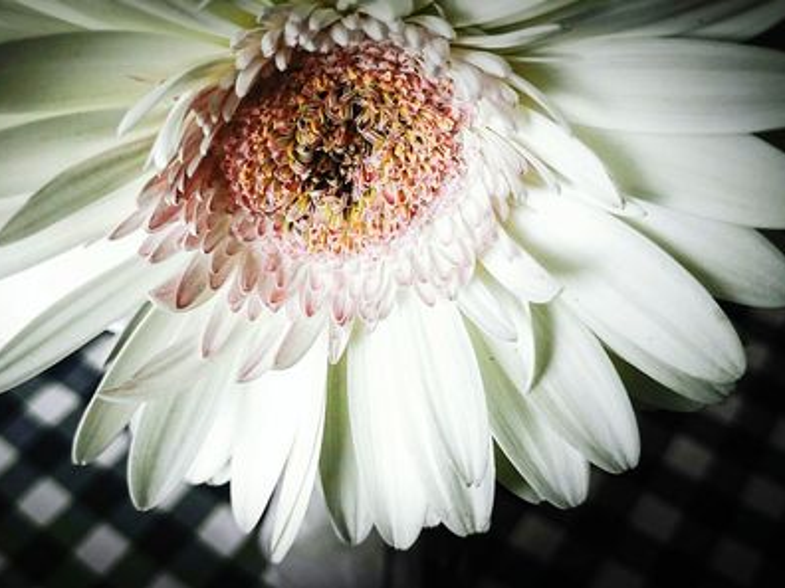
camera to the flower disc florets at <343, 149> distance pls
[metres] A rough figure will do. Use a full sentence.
From the viewpoint of this photo, the flower disc florets at <343, 149> are 0.14 m away.
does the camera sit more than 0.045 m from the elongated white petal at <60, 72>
Yes
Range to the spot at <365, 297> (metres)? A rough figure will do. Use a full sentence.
The z-distance from the camera to the spot at <365, 297> is 0.14 m.
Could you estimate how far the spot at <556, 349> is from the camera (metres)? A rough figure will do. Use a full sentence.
The photo places the spot at <556, 349> at a depth of 0.12 m.
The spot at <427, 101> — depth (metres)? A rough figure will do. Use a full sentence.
The spot at <427, 101> sits 0.13 m from the camera.
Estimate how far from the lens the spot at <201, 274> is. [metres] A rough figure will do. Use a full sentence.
The distance from the camera to the spot at <201, 274> is 0.13 m.
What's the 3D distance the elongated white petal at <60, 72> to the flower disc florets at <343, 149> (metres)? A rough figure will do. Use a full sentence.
The vector from the elongated white petal at <60, 72> to the flower disc florets at <343, 149> has a length of 0.04 m.
